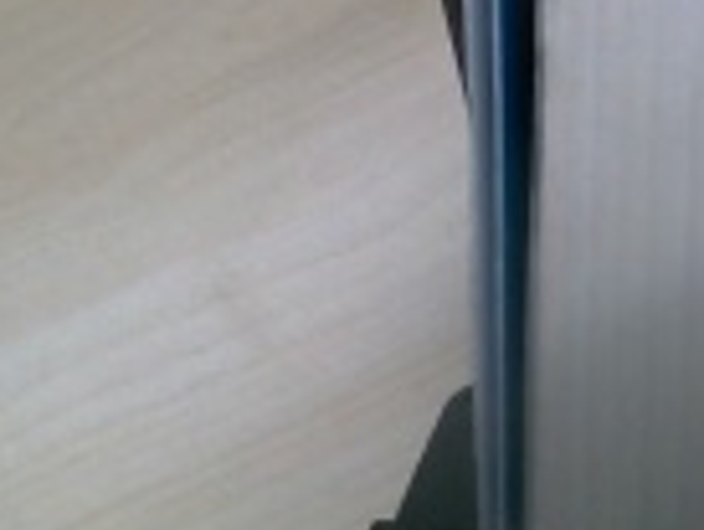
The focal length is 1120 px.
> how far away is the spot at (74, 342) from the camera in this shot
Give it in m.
0.31 metres
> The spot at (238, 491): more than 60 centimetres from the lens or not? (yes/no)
no
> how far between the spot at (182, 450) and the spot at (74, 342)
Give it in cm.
4 centimetres
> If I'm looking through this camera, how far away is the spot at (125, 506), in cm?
30 centimetres
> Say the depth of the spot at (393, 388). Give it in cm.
30 centimetres
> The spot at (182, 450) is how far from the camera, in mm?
304 millimetres
